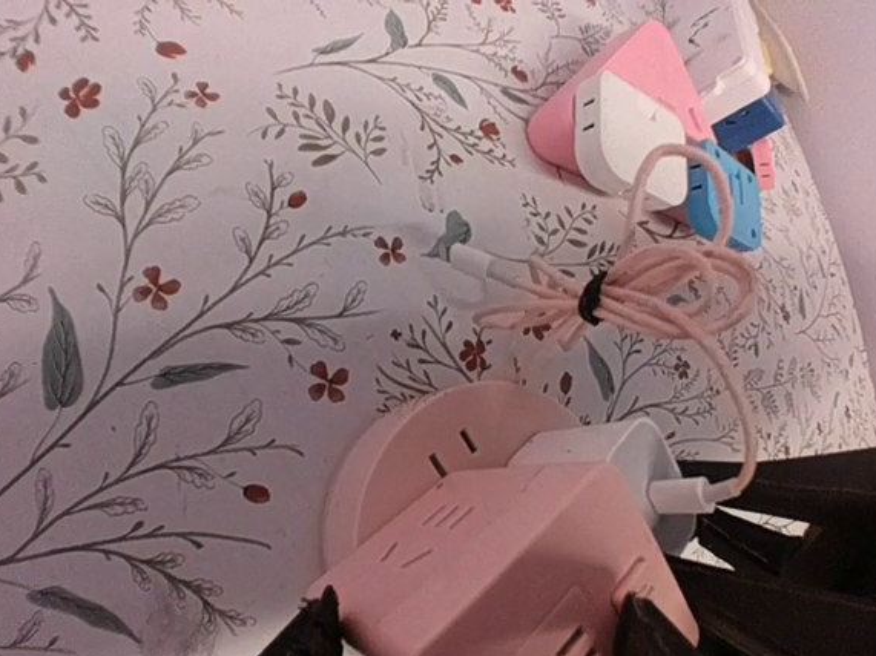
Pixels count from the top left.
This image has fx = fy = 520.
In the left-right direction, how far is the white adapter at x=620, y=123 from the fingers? Right: 6.1 cm.
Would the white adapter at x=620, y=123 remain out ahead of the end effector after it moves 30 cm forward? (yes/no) No.
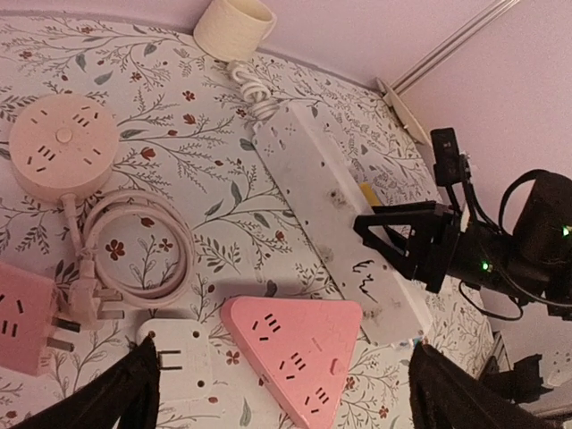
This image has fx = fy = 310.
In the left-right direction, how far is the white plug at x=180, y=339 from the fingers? Left: 8.0 cm.
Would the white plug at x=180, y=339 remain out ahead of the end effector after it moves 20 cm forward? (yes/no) No.
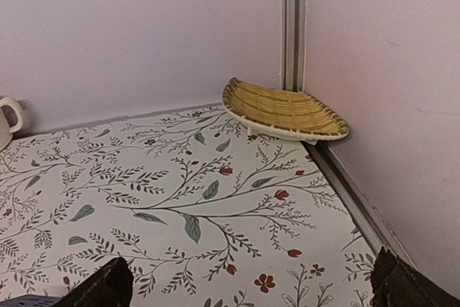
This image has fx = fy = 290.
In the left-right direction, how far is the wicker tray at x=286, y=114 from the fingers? Right: 5.7 cm.
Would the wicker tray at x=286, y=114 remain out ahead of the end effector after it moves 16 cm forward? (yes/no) Yes.
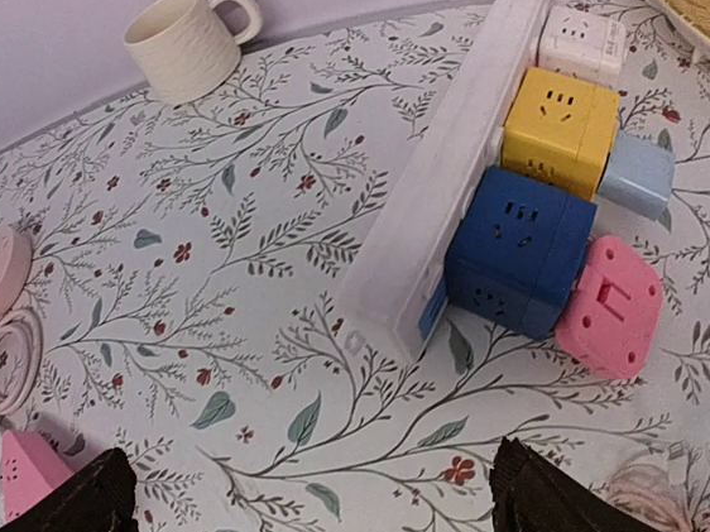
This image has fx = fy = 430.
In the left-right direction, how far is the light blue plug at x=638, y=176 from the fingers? Right: 18.3 cm.
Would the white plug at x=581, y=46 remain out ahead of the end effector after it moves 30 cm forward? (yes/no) No.
